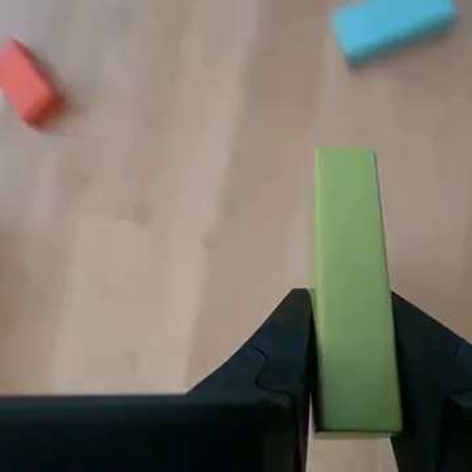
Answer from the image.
To reach the green block @ (359, 401), the orange block @ (33, 96) would have to move horizontally in the image, toward the right.
Along the image's vertical axis, the green block @ (359, 401) is displaced from the orange block @ (33, 96) in this direction: down.
the depth move for the orange block @ (33, 96) to reach the green block @ (359, 401), relative to the camera, is closer
